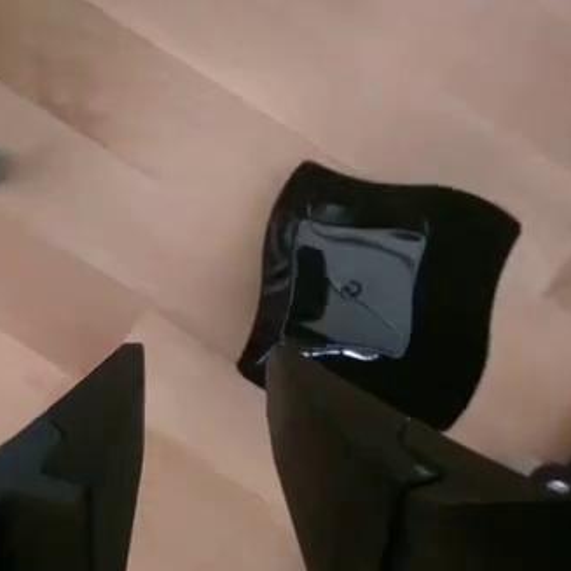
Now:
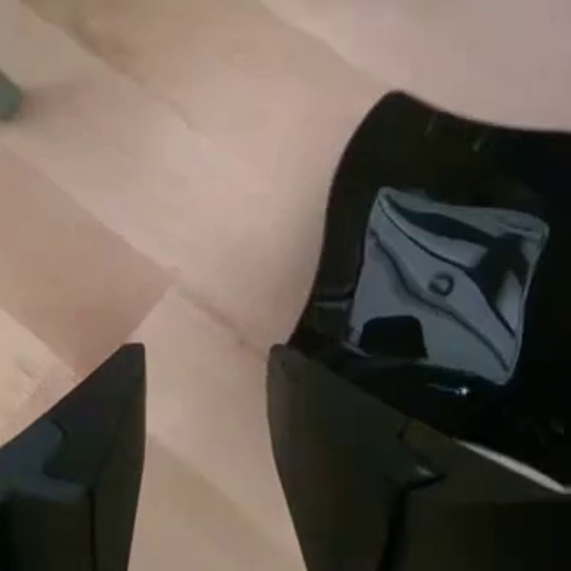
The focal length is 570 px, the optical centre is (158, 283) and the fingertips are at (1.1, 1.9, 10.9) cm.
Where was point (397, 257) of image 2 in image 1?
[319, 268]
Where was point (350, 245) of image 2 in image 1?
[283, 268]
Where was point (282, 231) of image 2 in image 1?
[230, 256]
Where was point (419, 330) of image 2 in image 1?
[339, 321]
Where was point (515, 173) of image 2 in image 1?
[398, 210]
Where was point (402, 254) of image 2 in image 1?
[322, 266]
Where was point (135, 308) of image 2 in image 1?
[120, 325]
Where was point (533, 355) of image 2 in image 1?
[418, 334]
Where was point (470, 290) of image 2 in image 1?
[373, 291]
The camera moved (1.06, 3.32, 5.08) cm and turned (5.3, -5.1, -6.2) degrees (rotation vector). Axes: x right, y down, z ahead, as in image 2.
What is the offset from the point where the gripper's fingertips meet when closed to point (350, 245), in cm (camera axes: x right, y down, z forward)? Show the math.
Match in image 1: (283, 268)
Lens distortion: small
Without the rotation = (283, 268) rotated by (-5.3, 5.1, 6.2) degrees = (336, 338)
Parallax in y = 338 − 245 = 93 px
Pixels from centre = 338 − 283 = 55 px
Depth = (focal length × move down − pixels from centre × move ahead) / parallax = (570 × 3.32 − 55 × 5.08) / 93 = (1892.4 − 279.4) / 93 = 1613 / 93 = 17.3 cm
Right of the camera = (x − centre x) × depth / focal length = (350 − 158) × 17.3 / 570 = 5.8 cm
Down from the camera = (y − centre y) × depth / focal length = (245 − 283) × 17.3 / 570 = -1.2 cm
From the fingertips = (right, down, depth) − fingertips = (5.8, -1.2, 17.3) − (1.1, 1.9, 10.9) = (4.7, -3.1, 6.4) cm
Between the fingers? no
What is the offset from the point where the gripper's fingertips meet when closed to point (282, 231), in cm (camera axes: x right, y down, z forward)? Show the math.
Match in image 1: (230, 256)
Lens distortion: small
Without the rotation = (230, 256) rotated by (-5.3, 5.1, 6.2) degrees = (282, 320)
Parallax in y = 320 − 231 = 89 px
Pixels from centre = 320 − 283 = 37 px
Depth = (focal length × move down − pixels from centre × move ahead) / parallax = (570 × 3.32 − 37 × 5.08) / 89 = (1892.4 − 187.96) / 89 = 1704.44 / 89 = 19.2 cm
Right of the camera = (x − centre x) × depth / focal length = (282 − 158) × 19.2 / 570 = 4.2 cm
Down from the camera = (y − centre y) × depth / focal length = (231 − 283) × 19.2 / 570 = -1.8 cm
From the fingertips = (right, down, depth) − fingertips = (4.2, -1.8, 19.2) − (1.1, 1.9, 10.9) = (3.1, -3.7, 8.3) cm
Between the fingers? no
